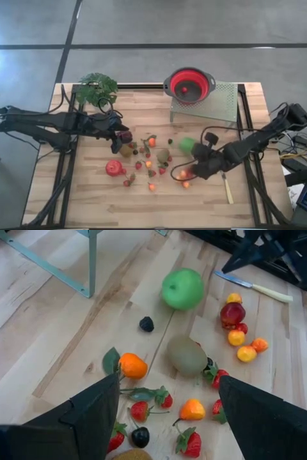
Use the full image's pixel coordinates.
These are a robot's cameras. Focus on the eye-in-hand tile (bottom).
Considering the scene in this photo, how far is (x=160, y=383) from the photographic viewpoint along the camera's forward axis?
324 mm

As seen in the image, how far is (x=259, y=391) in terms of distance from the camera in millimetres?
83

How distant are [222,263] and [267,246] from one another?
0.818 feet

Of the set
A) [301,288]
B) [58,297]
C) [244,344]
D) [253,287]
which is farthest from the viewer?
[301,288]

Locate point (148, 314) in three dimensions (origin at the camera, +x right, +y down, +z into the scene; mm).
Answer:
(-9, -58, 389)

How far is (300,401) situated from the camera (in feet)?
1.26

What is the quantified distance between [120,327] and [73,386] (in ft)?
0.41

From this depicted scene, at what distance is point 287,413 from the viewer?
6.6cm

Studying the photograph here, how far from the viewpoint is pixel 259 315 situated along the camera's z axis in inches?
18.80

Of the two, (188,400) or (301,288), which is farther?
(301,288)

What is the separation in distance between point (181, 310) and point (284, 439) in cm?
36.9

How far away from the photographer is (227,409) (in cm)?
9.7

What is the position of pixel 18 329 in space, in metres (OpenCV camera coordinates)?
(-0.202, -0.022, 0.305)

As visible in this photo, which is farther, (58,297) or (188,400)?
(58,297)

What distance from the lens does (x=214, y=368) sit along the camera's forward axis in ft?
1.12

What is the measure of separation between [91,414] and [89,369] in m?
0.25

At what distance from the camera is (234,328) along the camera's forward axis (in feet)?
1.36
